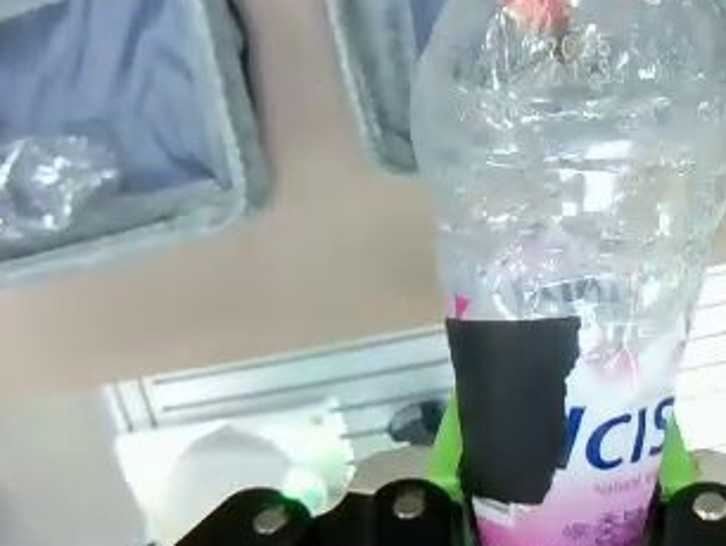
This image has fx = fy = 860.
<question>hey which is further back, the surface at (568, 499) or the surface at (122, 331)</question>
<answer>the surface at (122, 331)</answer>
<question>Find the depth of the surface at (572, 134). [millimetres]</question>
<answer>about 100 millimeters</answer>
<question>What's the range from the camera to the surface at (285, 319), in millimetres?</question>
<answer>about 664 millimeters</answer>
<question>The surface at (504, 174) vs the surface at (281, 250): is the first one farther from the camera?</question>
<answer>nope</answer>
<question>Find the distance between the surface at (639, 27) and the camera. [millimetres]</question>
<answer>about 97 millimeters</answer>
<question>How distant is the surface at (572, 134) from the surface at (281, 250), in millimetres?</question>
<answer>about 556 millimeters</answer>
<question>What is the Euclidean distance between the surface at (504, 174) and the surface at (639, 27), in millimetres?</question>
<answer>about 25 millimeters</answer>
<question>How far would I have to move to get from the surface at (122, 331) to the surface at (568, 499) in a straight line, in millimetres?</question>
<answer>about 620 millimeters</answer>
